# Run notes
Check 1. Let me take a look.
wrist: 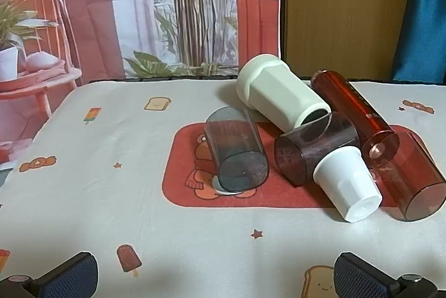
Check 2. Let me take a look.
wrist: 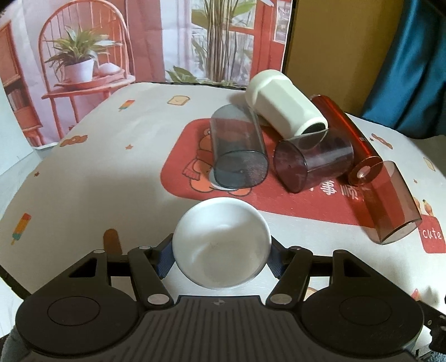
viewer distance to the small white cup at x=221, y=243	13 cm
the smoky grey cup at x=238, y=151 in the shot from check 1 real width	6 cm
